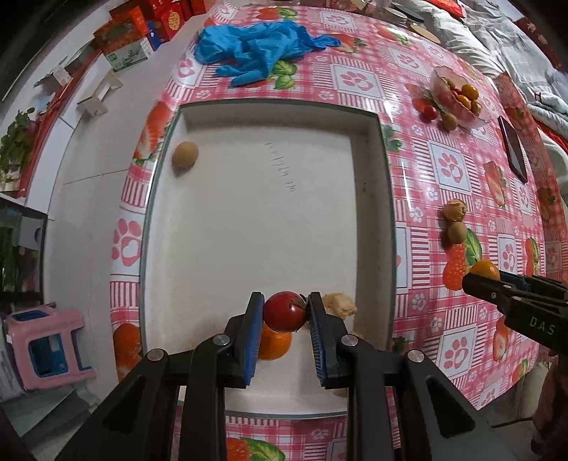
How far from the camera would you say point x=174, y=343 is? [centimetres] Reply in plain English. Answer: From where the picture was taken, point x=174, y=343 is about 18 centimetres away.
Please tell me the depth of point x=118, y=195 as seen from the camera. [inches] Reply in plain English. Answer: The z-distance from the camera to point x=118, y=195 is 9 inches.
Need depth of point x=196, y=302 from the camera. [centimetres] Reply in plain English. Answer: Looking through the camera, point x=196, y=302 is about 18 centimetres away.
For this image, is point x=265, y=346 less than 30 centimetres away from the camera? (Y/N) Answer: Y
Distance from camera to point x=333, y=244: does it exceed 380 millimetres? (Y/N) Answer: N
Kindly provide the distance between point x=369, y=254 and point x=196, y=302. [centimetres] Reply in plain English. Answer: The distance of point x=369, y=254 from point x=196, y=302 is about 17 centimetres.
